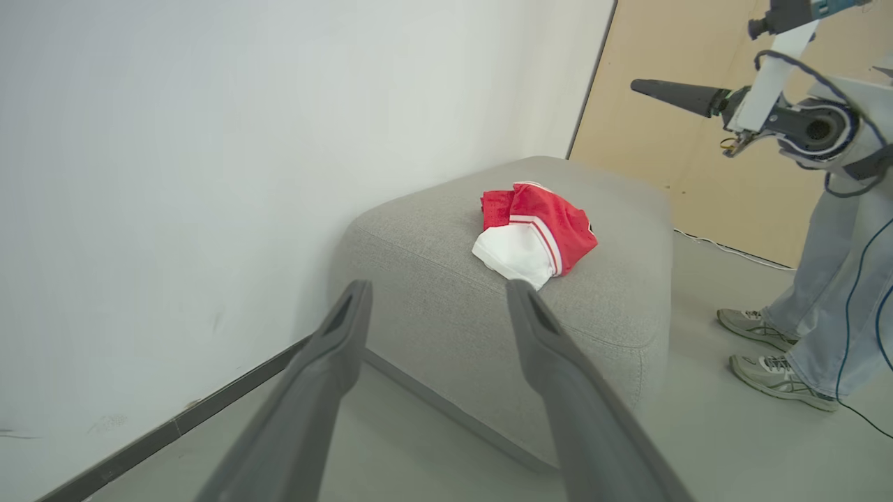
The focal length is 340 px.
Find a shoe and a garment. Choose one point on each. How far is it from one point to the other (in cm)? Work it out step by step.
Shoe: pixel (764, 371), depth ~ 82.1 cm
Garment: pixel (807, 312), depth ~ 88.6 cm
Offset in the image plane ~ 23.2 cm
Depth offset = 88.6 - 82.1 = 6.5 cm
Distance = sqrt(offset in the image plane**2 + depth offset**2) = sqrt(23.2**2 + 6.5**2) = 24.1 cm
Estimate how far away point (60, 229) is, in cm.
32.7
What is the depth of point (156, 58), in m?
0.34
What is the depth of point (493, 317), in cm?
46.8
